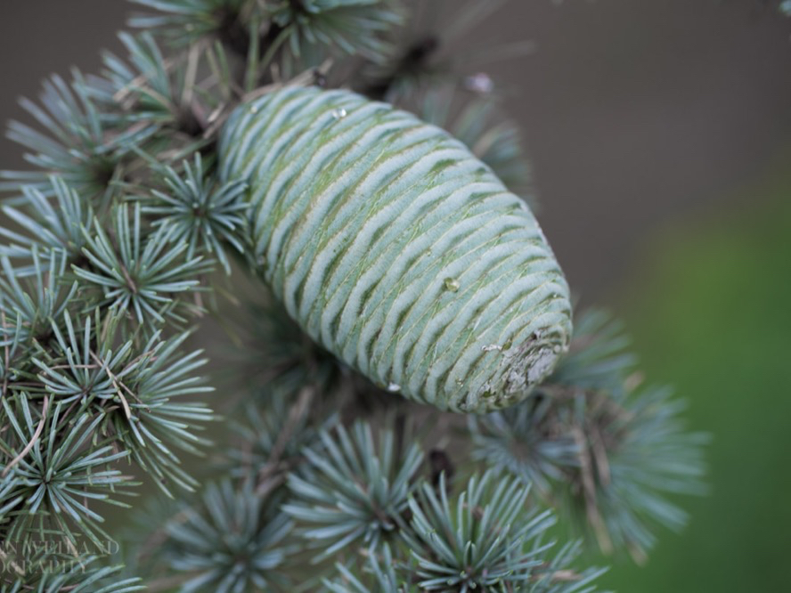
**Question:** Measure the green cedar cone for me, longest side.
A) 4.3 cm
B) 11.4 cm
C) 7.0 cm
**Answer:** C

**Question:** How much is the width of the green cedar cone?
A) 4.1 cm
B) 6.3 cm
**Answer:** A

